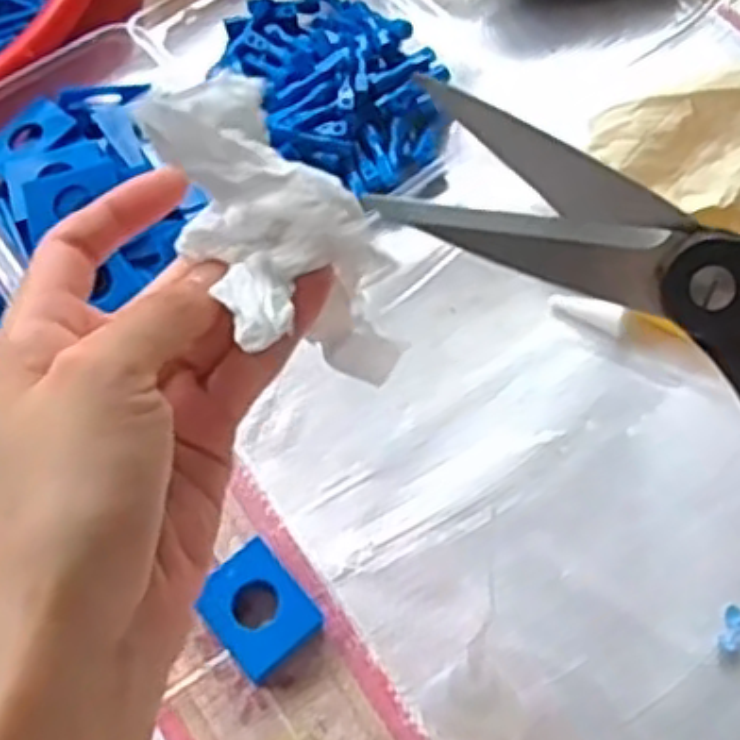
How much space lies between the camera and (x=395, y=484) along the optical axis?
0.446m

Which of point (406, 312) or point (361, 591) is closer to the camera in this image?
point (361, 591)

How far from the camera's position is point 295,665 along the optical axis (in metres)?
0.423

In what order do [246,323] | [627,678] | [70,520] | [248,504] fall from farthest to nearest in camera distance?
[248,504] → [627,678] → [246,323] → [70,520]

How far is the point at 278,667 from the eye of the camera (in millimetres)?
422

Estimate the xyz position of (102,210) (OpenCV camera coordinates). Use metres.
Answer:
(-0.083, -0.051, 0.347)

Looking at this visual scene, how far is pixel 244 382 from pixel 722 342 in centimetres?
14.4

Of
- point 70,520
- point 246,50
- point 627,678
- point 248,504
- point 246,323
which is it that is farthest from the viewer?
point 246,50

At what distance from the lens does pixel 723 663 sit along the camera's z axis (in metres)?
0.401

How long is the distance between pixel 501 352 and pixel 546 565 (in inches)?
3.64

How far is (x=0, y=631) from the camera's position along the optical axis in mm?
276

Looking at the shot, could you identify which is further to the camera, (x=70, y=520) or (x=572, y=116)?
(x=572, y=116)

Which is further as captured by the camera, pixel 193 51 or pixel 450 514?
pixel 193 51

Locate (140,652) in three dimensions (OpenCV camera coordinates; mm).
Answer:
(-56, 69, 290)

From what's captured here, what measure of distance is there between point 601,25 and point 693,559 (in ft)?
0.924

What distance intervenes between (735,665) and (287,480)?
7.25 inches

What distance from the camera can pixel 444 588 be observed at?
42.5cm

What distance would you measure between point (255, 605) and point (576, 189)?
0.205 meters

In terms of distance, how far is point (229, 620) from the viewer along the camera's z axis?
421 mm

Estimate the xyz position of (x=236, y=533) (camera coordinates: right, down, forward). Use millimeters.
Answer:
(-51, 62, 443)

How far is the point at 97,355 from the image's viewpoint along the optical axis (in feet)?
0.938

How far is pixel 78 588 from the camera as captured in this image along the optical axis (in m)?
0.275

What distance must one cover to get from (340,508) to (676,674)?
0.141 meters
